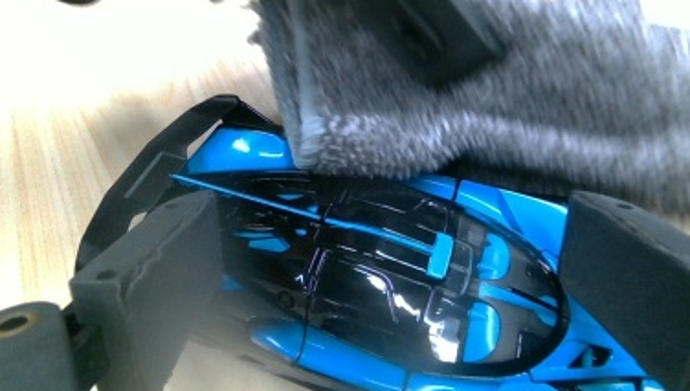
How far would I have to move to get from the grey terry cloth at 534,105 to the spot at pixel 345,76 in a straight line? 53 mm
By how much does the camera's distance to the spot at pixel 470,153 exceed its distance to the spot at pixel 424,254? 21 mm
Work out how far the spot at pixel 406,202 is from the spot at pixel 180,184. 63 mm
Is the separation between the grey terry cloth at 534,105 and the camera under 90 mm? no
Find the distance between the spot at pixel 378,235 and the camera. 93 mm
